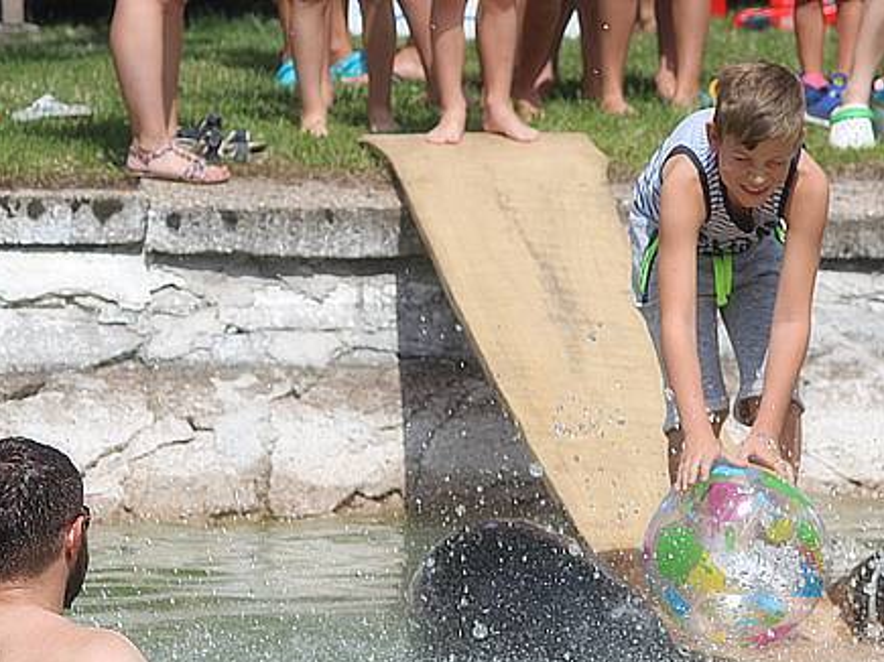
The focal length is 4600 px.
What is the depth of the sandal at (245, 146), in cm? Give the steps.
Edge pixels: (218, 148), (266, 148)
Real size ≈ 19.7 cm
Size in the image = 266 - 218 = 48 px
Depth = focal length · real size / size in the image = 4600 · 19.7 / 48 = 1887.9 cm
